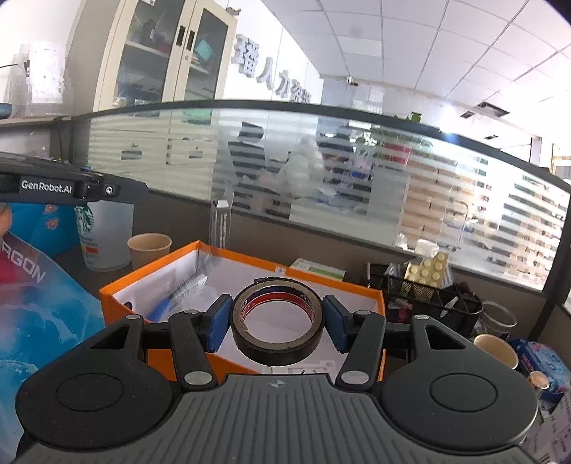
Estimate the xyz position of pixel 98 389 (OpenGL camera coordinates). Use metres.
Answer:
(-0.040, -0.034, -0.043)

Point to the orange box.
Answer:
[293,268]

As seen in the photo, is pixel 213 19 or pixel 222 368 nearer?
pixel 222 368

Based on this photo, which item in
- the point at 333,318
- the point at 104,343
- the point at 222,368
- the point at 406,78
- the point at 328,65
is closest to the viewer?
the point at 104,343

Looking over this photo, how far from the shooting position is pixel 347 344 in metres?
0.10

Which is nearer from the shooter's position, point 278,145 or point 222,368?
point 222,368

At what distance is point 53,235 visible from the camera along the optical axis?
0.44 m

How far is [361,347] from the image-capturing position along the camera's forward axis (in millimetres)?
71

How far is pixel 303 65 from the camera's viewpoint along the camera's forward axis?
3378mm

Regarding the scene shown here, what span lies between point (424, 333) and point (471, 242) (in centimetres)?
40.5

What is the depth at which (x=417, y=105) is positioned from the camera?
3.93 m

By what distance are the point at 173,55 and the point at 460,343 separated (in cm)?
130.8

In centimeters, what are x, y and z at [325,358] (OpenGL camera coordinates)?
(6.7, -16.5, -32.9)

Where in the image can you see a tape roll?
[277, 321]

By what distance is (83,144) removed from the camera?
2.339 ft

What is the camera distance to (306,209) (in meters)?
0.47

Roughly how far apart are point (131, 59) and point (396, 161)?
1.04 meters

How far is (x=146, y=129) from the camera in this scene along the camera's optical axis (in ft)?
1.88

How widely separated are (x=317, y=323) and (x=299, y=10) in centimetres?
311.6
